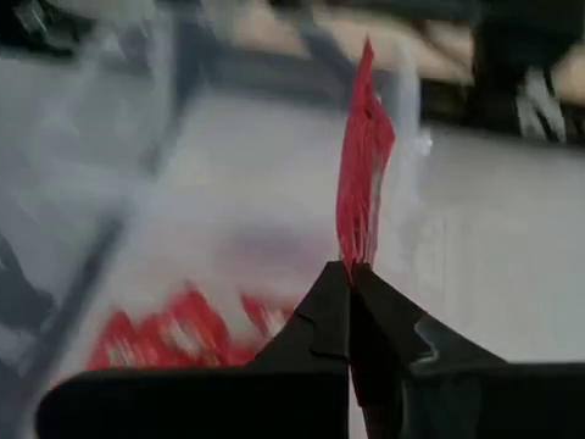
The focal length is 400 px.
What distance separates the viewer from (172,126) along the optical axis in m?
0.48

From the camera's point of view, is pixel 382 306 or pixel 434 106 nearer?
pixel 382 306

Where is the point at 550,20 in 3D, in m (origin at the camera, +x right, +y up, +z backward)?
(0.230, 0.178, -0.337)

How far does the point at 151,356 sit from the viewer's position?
0.33m

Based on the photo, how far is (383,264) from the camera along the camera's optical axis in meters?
0.38

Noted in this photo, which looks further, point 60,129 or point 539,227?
point 60,129

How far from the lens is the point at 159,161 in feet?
1.48

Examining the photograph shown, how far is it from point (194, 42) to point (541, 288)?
1.446 feet

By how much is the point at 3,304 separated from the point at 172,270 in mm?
150

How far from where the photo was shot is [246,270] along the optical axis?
0.38 metres

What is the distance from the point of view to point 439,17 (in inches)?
22.51

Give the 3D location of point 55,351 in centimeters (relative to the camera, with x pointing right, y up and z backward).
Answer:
(-20.0, -11.2, -34.2)

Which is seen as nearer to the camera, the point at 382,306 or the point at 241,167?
the point at 382,306

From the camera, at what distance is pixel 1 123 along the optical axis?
489 millimetres

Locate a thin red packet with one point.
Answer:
(361, 165)

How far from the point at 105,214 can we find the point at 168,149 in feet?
0.33

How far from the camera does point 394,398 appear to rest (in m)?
0.07

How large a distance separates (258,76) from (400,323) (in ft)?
1.50
